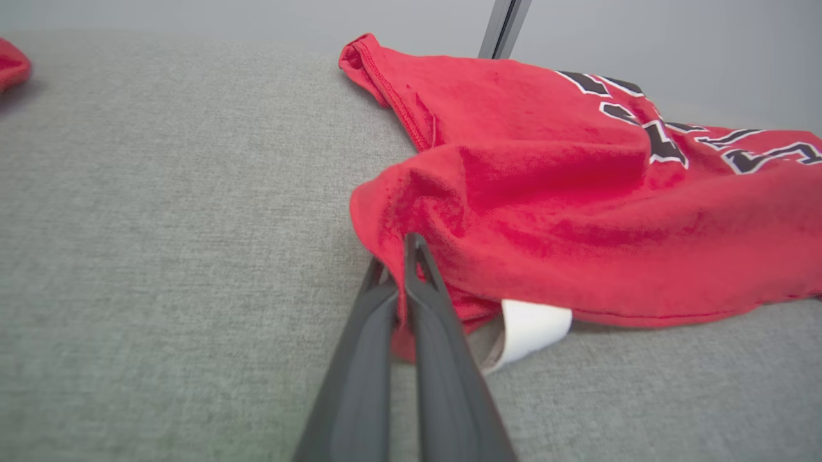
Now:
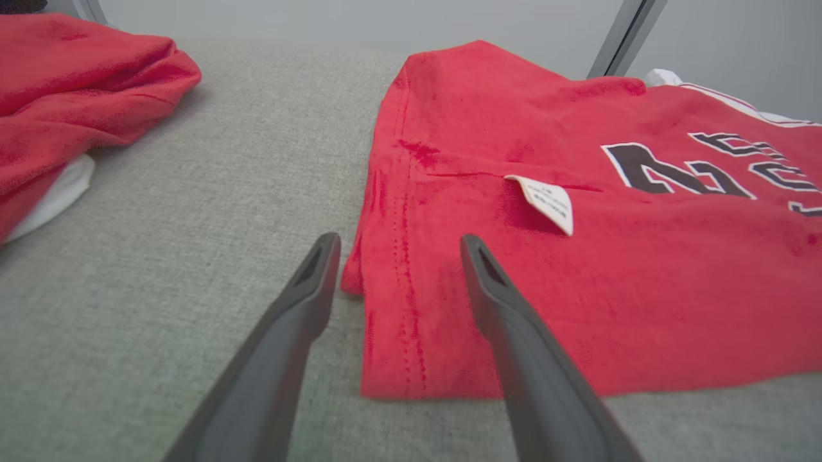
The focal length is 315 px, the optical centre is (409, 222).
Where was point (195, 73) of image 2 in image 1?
[21, 63]
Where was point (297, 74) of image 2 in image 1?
[149, 61]
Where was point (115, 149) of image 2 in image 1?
out of view
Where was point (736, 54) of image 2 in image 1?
[599, 41]
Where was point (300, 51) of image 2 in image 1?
[159, 39]
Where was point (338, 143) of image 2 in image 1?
[180, 124]
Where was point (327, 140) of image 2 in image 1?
[168, 122]
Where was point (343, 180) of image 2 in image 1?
[179, 158]
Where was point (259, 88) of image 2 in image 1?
[102, 76]
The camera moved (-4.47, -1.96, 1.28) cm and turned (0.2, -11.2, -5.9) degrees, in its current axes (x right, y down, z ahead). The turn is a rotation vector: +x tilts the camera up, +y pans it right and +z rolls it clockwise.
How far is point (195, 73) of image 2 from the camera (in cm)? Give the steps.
Match in image 1: (21, 63)
Lens distortion: too large to triangulate
Estimated depth ≈ 19.3 cm
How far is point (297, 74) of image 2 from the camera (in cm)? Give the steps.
Match in image 1: (149, 61)
Lens distortion: too large to triangulate
Estimated depth ≈ 24.0 cm
